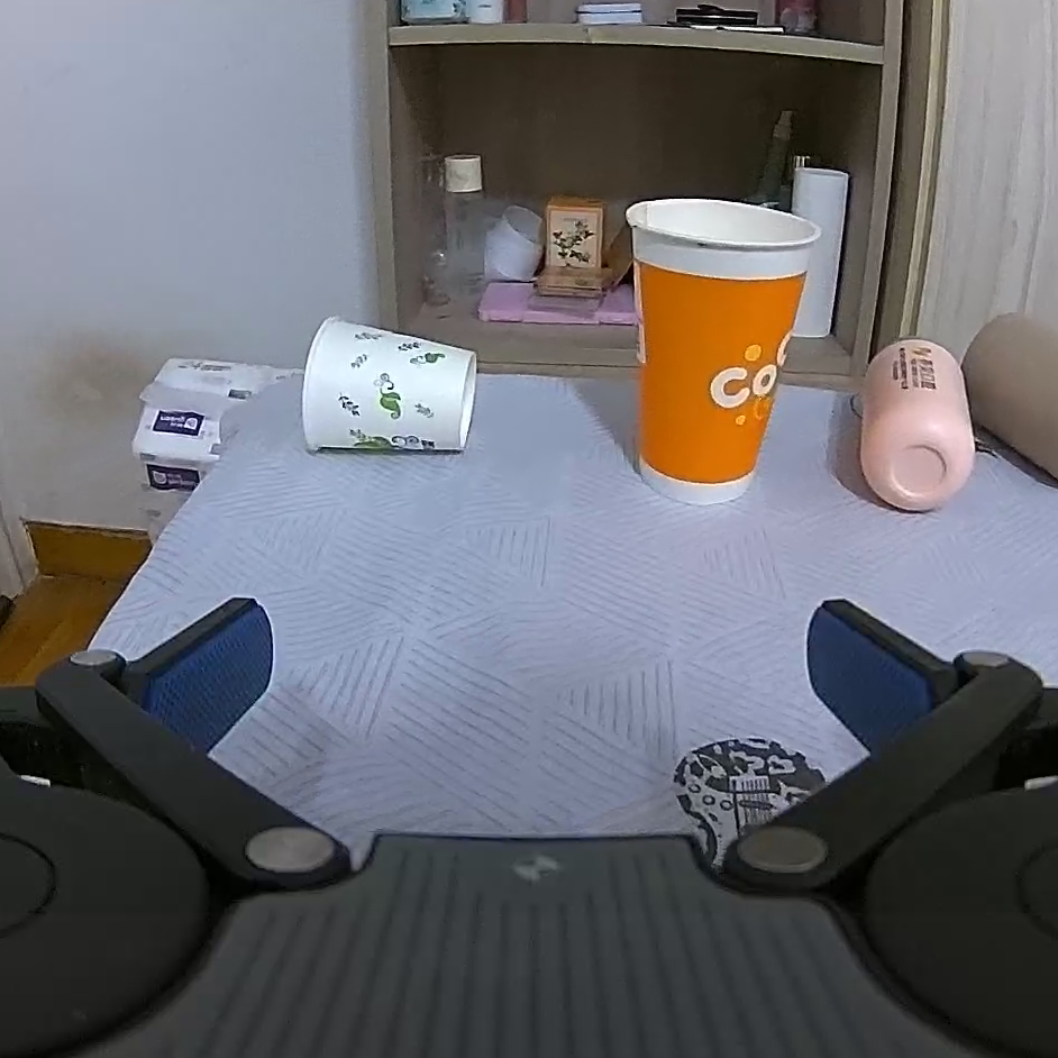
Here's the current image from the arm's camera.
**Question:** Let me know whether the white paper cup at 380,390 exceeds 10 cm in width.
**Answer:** no

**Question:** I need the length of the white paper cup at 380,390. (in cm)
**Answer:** approx. 8.8 cm

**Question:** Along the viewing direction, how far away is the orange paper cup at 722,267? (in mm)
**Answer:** approx. 355 mm

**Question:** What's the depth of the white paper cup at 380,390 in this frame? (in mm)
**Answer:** approx. 424 mm

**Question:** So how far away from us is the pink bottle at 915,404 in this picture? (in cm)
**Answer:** approx. 39.3 cm

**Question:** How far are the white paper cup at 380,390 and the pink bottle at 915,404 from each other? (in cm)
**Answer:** approx. 27.4 cm

